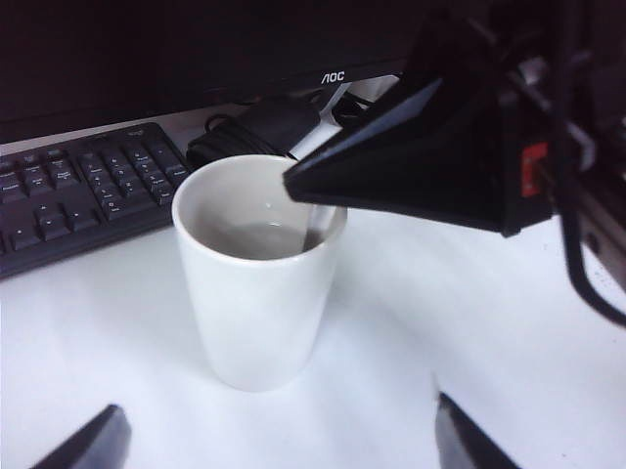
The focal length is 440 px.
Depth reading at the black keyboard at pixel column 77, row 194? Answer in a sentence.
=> The black keyboard at pixel column 77, row 194 sits about 33.5 centimeters away.
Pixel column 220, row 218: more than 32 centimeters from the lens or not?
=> nope
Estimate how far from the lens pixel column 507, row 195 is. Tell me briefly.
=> Depth: 14.8 centimeters.
